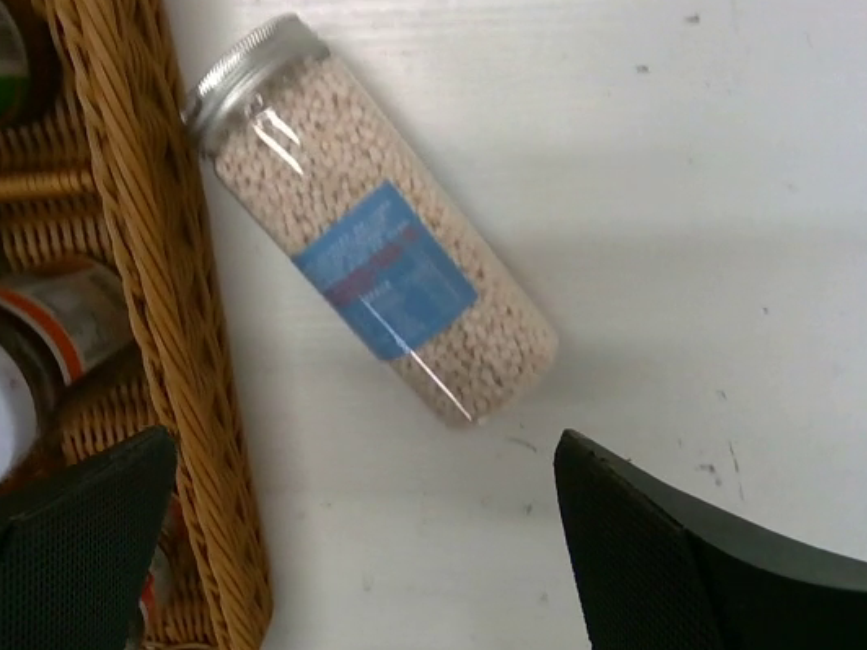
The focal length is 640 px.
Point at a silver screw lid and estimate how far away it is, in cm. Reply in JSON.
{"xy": [282, 41], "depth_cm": 19.8}
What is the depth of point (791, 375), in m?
0.270
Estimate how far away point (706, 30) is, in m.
0.224
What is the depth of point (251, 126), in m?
0.206
